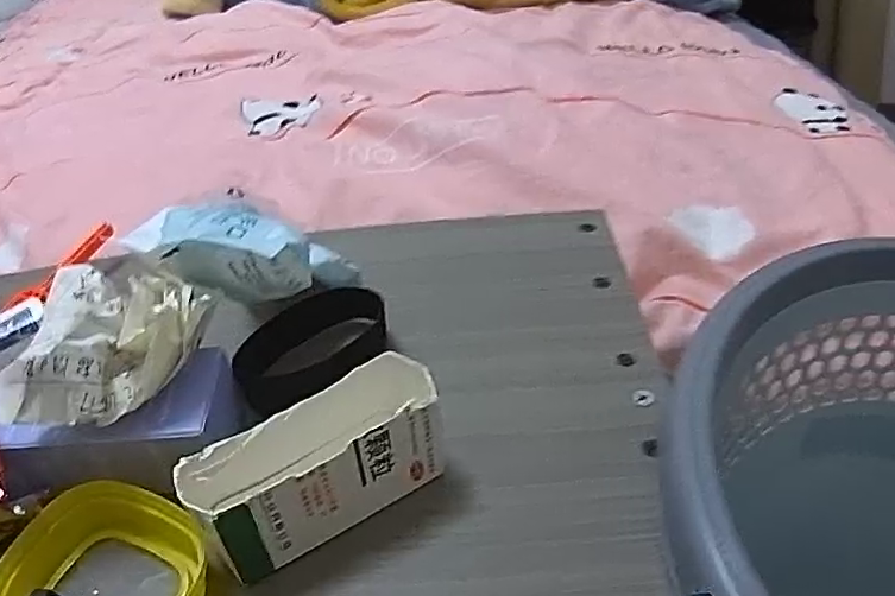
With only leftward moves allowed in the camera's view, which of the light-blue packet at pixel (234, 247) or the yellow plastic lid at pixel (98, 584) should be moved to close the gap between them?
The light-blue packet
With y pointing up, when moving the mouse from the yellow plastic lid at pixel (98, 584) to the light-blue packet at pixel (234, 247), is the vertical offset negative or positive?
Positive
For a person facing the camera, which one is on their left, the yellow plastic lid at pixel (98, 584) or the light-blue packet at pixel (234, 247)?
The light-blue packet
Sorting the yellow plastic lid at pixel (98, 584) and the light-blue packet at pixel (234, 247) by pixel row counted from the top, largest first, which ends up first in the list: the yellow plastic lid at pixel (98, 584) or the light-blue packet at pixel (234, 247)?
The yellow plastic lid
